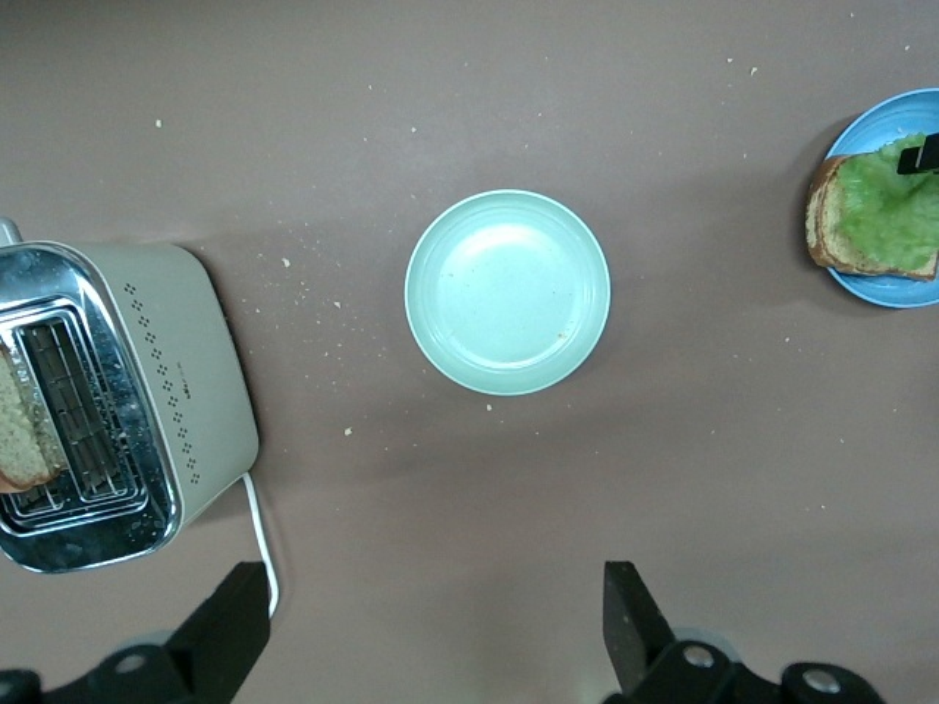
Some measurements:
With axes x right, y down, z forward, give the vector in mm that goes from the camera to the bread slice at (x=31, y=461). (-319, 74, 405)
